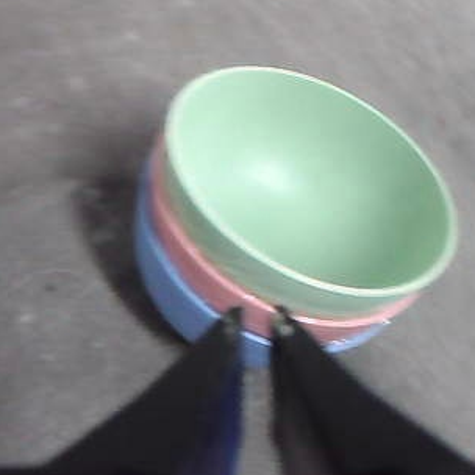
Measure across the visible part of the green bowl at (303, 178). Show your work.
Physical span ≈ 14.2 cm
Edges: (165, 124), (446, 265)
Apparent span = √((446 − 165)² + (265 − 124)²) = 314 px
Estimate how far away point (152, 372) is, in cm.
36.9
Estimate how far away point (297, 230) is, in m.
0.425
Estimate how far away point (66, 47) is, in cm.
49.7
